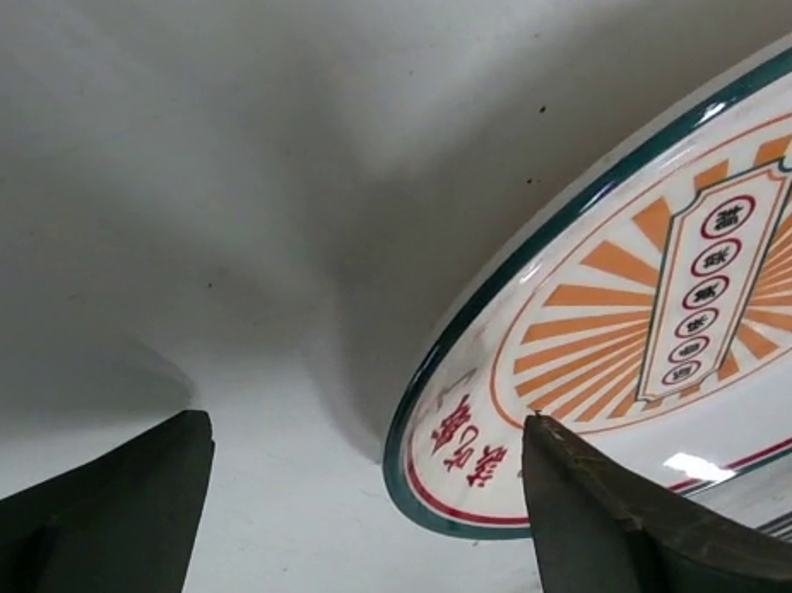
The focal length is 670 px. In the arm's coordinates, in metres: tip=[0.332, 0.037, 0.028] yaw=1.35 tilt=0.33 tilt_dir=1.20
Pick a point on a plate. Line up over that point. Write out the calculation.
Plate: pixel (721, 296)
Spot straight below the gripper: (341, 367)
Offset right in the picture ≈ 0.101 m
Offset up in the picture ≈ -0.003 m
Picture right, in the arm's axes = (cos(yaw), sin(yaw)) = (cos(1.35), sin(1.35)) = (0.219, 0.976)
Picture up, in the arm's axes = (-sin(yaw), cos(yaw)) = (-0.976, 0.219)
Move = offset right × picture right + offset up × picture up = 0.101 × (0.219, 0.976) + (-0.003) × (-0.976, 0.219) = (0.025, 0.098) m
Target = tip + move = (0.332, 0.037) + (0.025, 0.098) = (0.357, 0.135) m
Distance to move = √(0.025² + 0.098²) = 0.101 m
Lined up before moving (within 0.02 m)? 0.101 ≥ 0.02, so no
